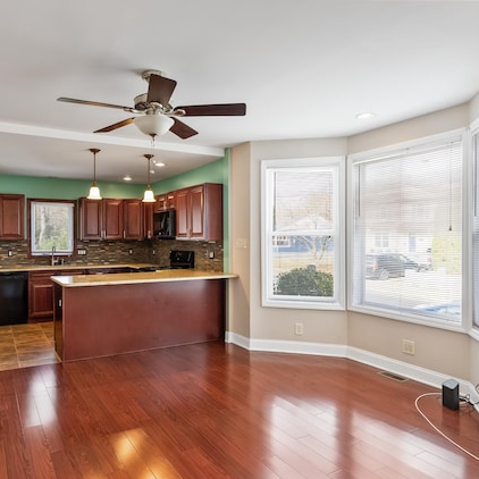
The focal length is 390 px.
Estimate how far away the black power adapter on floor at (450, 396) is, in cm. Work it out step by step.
Endpoints: (450, 379), (450, 409)
Actual span ≈ 23.7 cm
Span in the image = 409 − 379 = 30 px
Distance = focal length × actual span / span in the image = 390 × 23.7 / 30 = 308.1 cm
